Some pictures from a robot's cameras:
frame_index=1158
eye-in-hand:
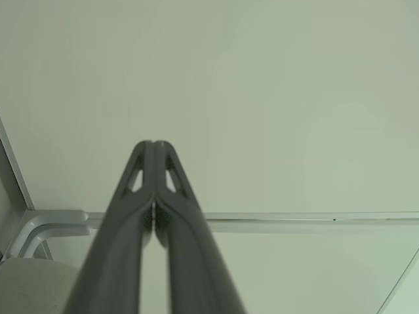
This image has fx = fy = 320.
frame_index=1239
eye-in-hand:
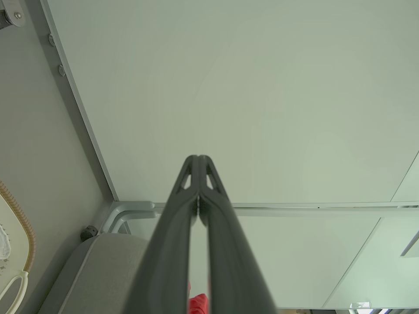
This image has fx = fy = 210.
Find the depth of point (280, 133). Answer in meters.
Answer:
approximately 0.702 meters
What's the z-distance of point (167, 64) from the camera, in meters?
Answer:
approximately 0.597 meters
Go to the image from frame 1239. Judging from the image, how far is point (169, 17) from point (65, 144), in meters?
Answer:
approximately 0.536 meters
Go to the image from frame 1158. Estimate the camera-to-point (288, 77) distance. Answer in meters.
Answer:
approximately 0.678 meters
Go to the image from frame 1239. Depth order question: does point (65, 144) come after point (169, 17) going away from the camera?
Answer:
yes
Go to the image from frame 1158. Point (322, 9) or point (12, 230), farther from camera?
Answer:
point (12, 230)
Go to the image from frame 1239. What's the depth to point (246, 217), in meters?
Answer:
approximately 0.909 meters
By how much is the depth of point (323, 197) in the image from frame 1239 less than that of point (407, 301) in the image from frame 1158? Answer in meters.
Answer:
0.325 meters
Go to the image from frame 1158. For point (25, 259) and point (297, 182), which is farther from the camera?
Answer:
point (297, 182)
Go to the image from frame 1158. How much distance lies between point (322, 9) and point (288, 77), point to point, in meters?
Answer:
approximately 0.137 meters
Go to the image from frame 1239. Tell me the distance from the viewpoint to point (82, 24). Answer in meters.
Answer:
approximately 0.535 meters
